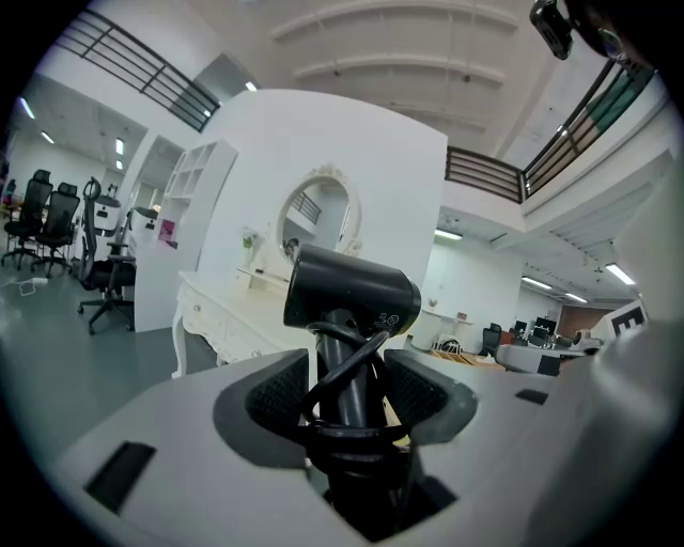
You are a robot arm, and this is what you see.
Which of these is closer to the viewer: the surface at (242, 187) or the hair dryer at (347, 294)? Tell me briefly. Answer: The hair dryer at (347, 294) is closer.
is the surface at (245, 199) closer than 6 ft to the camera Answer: Yep.
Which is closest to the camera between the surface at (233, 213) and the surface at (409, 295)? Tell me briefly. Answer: The surface at (409, 295), it seems.
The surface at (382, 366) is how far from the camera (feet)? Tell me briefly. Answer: Approximately 0.3 ft.
